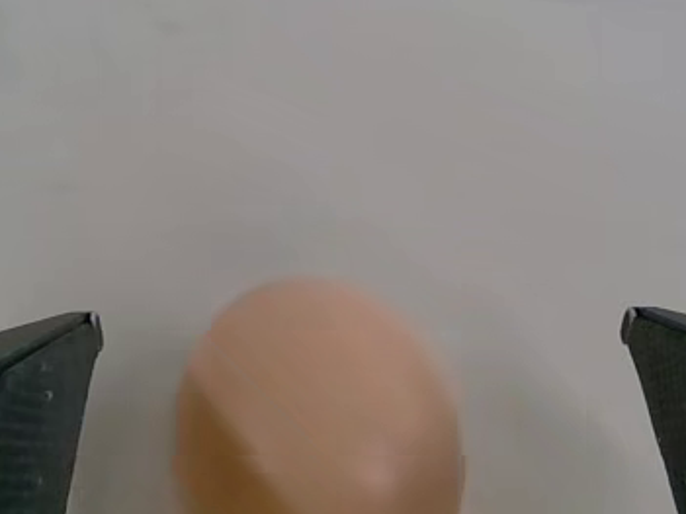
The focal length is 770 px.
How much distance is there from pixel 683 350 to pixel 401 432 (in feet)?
0.122

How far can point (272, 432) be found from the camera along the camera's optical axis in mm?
101

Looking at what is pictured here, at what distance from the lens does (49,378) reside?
0.276ft

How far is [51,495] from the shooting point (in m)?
0.083

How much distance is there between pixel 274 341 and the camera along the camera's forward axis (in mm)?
109

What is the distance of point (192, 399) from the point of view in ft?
0.357

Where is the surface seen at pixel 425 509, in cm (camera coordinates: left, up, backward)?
(-1.1, -3.5, -10.6)

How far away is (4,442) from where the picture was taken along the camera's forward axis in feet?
0.232

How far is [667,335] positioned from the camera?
9.3 cm

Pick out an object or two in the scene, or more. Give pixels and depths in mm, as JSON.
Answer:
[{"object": "egg", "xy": [319, 448], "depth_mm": 99}]

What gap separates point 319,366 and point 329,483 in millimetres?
16

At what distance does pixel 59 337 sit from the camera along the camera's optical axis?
0.089m

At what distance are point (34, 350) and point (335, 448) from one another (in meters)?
0.040

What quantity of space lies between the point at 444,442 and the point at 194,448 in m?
0.036

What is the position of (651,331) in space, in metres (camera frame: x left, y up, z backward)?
(-0.039, -0.009, -0.097)
